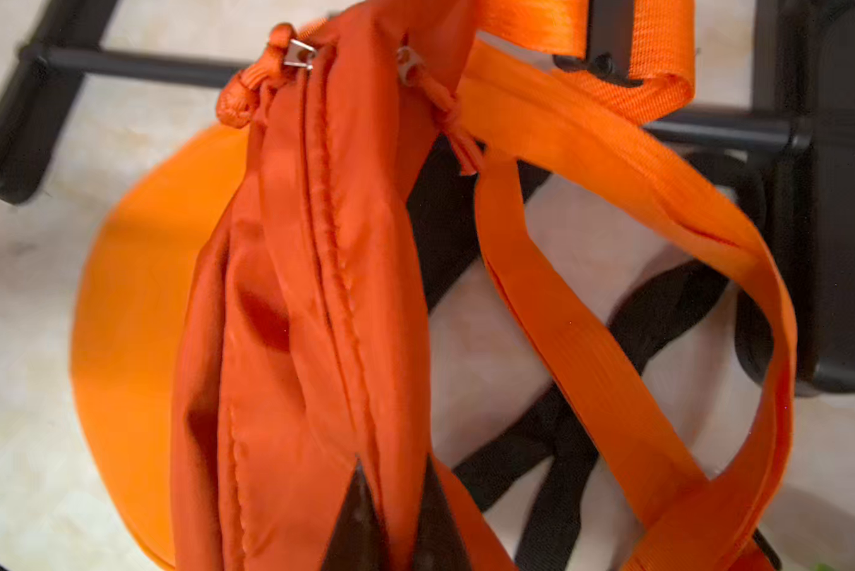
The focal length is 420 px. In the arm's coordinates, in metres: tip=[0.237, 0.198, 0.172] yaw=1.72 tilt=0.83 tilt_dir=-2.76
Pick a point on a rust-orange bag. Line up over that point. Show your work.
Rust-orange bag: pixel (302, 325)
Where the gripper would land: (463, 423)
Gap right in the picture ≈ -0.019 m
Gap up in the picture ≈ 0.029 m
Picture right, in the arm's axes = (cos(yaw), sin(yaw)) = (cos(1.72), sin(1.72)) = (-0.149, 0.989)
Picture up, in the arm's axes = (-sin(yaw), cos(yaw)) = (-0.989, -0.149)
Move = gap right × picture right + gap up × picture up = -0.019 × (-0.149, 0.989) + 0.029 × (-0.989, -0.149) = (-0.026, -0.023) m
New position = tip + move = (0.237, 0.198) + (-0.026, -0.023) = (0.211, 0.175) m
Length of the move = √((-0.026)² + (-0.023)²) = 0.035 m
Lined up already (within 0.02 m)? 0.035 ≥ 0.02, so no
